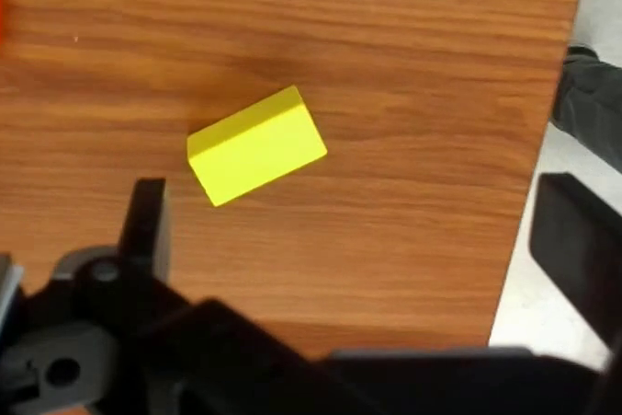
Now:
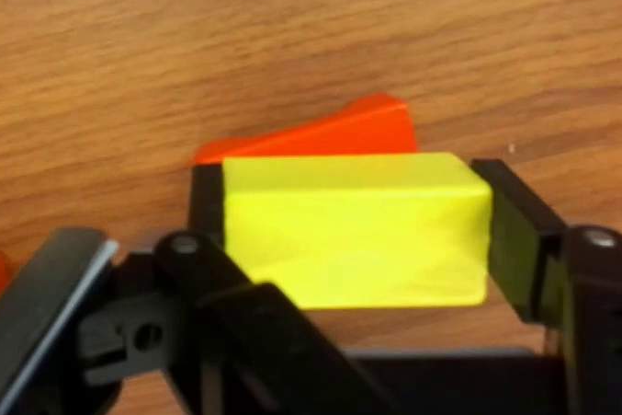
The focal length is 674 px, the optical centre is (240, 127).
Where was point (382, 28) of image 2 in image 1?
out of view
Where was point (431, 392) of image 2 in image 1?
on the gripper
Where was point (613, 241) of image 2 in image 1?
on the gripper
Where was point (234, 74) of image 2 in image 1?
out of view
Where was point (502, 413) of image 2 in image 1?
on the gripper
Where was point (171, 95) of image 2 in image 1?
out of view
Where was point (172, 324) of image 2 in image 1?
on the gripper
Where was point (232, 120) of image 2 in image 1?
out of view
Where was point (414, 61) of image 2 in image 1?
out of view
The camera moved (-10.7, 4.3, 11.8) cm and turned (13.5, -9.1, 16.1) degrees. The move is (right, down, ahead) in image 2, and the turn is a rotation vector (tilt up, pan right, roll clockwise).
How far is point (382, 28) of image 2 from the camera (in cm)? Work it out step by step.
Match in image 1: out of view, so can't triangulate
Depth ≈ 20.2 cm
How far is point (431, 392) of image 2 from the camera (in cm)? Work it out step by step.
Match in image 1: it moves with the camera, so can't triangulate
Depth ≈ 8.8 cm
